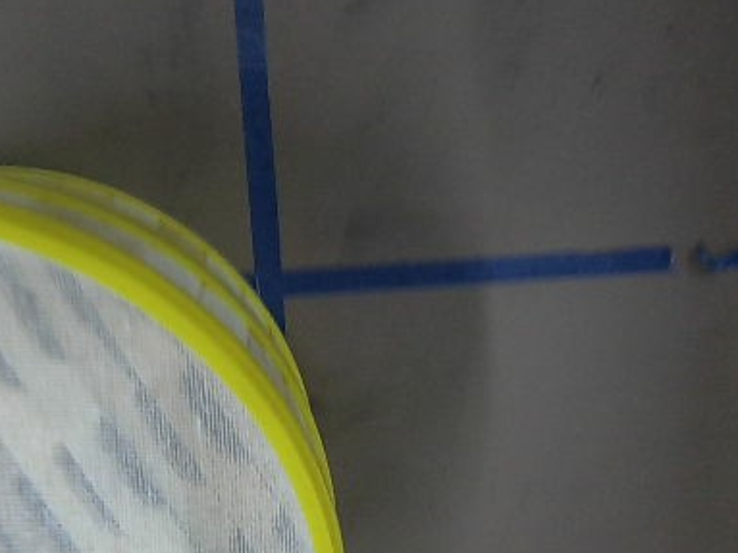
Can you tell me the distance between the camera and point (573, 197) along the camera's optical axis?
33.7cm

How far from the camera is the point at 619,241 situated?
1.122 ft

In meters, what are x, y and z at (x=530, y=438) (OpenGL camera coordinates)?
(0.064, -0.064, -0.352)

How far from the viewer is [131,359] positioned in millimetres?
240

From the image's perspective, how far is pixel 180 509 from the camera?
25.0 cm

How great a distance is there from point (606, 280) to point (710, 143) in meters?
0.064

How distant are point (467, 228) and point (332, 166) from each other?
0.182 ft

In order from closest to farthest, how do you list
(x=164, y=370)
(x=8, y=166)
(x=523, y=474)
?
1. (x=164, y=370)
2. (x=8, y=166)
3. (x=523, y=474)

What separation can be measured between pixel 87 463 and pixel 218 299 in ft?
0.196

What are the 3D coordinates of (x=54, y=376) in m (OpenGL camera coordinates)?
(-0.086, -0.027, -0.240)

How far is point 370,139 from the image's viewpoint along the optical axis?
32.5 centimetres

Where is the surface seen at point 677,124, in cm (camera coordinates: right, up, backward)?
(11.5, 5.7, -33.7)

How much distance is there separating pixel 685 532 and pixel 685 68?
7.29 inches

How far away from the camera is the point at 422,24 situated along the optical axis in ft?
1.050

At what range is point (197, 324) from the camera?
0.207 m

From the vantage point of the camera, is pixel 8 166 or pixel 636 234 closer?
pixel 8 166

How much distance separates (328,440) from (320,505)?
0.123 metres

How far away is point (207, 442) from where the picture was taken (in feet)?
0.806

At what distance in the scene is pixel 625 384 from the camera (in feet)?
1.156

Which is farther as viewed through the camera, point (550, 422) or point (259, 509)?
point (550, 422)

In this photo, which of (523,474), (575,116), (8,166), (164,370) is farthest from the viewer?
(523,474)

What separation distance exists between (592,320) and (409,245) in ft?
0.255
